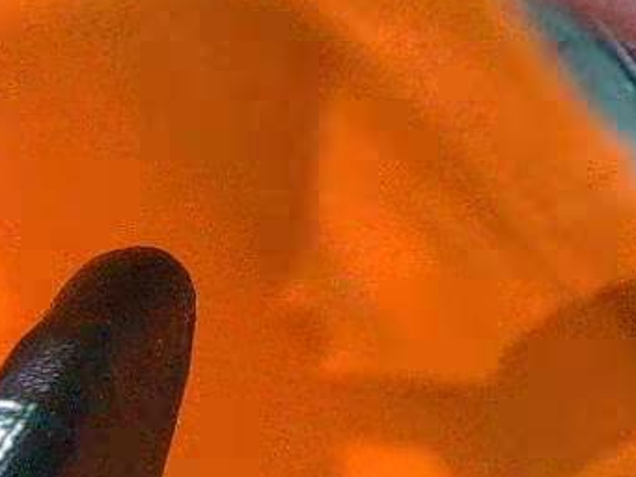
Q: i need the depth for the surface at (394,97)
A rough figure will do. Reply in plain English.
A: 4 inches or so.
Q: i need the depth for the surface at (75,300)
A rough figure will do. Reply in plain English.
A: 3 inches or so.
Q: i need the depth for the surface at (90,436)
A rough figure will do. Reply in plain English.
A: 3 inches or so.
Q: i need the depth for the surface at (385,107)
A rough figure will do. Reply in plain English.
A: 4 inches or so.
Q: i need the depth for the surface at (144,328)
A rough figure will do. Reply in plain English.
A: 3 inches or so.
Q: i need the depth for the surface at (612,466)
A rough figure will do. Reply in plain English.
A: 4 inches or so.
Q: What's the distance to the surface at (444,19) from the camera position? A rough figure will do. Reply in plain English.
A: 3 inches.
